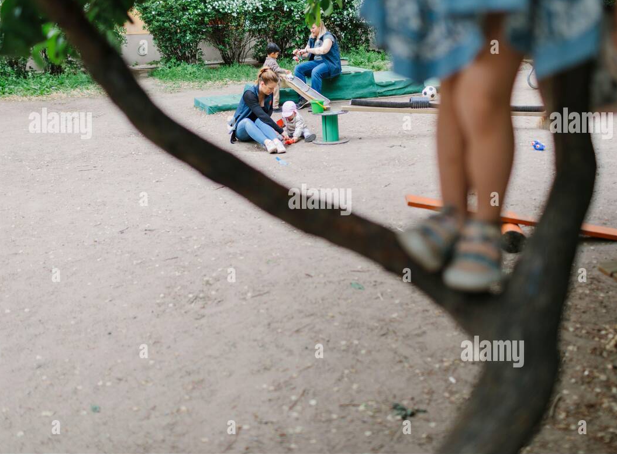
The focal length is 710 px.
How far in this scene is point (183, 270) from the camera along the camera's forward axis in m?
5.18

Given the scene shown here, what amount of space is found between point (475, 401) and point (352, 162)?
6.84 metres

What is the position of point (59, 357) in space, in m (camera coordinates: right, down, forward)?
(-1.43, 0.75, 4.09)

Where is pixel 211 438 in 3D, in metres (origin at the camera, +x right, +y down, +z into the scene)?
(-0.45, 0.99, 3.30)

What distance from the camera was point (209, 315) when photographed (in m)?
4.49

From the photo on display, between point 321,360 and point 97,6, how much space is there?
2126 mm

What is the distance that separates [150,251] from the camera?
5.57 meters

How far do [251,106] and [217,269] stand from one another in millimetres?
4358

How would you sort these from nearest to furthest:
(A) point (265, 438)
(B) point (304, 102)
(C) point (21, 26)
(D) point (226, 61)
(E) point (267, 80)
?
(C) point (21, 26) < (A) point (265, 438) < (E) point (267, 80) < (B) point (304, 102) < (D) point (226, 61)

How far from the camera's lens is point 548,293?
1.31 meters

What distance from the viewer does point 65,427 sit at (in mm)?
3449

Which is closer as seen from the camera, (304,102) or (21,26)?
(21,26)

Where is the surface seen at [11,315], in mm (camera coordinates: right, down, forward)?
(-1926, 576, 4618)

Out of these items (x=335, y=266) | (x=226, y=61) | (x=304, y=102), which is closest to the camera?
(x=335, y=266)

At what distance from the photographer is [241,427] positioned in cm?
335

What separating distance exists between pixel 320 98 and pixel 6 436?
26.7ft

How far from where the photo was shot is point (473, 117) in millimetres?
1567

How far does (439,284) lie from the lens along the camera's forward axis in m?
1.52

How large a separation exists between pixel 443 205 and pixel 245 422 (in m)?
1.97

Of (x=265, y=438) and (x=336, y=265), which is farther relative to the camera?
(x=336, y=265)

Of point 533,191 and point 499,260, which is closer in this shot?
point 499,260

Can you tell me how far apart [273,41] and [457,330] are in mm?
15470

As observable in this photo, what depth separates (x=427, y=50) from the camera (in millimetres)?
1637
